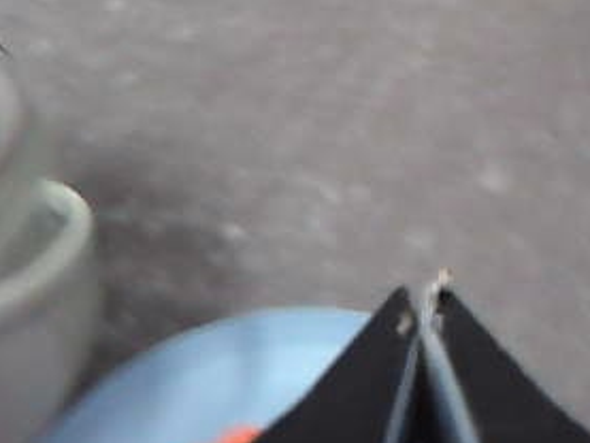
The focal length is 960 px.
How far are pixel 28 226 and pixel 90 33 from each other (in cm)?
38.3

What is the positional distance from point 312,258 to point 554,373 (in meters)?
0.14

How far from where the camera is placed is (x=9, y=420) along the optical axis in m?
0.38

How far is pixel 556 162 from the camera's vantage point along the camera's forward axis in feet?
1.74

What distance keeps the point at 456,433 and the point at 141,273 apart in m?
0.43

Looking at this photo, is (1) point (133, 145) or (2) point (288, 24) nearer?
(1) point (133, 145)

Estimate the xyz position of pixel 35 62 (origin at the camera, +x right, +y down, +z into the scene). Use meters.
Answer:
(-0.180, -0.112, 0.696)

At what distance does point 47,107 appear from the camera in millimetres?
648

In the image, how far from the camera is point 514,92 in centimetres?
59.1

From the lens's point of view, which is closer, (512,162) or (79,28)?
(512,162)

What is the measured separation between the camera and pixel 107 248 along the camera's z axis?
0.53m

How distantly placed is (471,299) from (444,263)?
1.16 inches

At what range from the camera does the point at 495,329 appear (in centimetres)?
44.6

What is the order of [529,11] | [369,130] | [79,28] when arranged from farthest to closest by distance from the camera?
1. [79,28]
2. [529,11]
3. [369,130]

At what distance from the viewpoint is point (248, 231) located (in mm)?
525

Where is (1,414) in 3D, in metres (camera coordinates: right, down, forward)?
(-0.104, 0.068, 0.374)

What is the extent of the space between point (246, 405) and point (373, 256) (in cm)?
10.7

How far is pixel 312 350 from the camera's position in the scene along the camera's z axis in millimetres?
435

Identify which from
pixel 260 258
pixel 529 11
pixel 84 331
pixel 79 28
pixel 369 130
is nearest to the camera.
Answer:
pixel 84 331

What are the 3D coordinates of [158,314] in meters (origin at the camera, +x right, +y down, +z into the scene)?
(-0.065, 0.044, 0.486)

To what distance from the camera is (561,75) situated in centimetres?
59.6

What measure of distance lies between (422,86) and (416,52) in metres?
0.04

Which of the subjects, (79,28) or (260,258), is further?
(79,28)
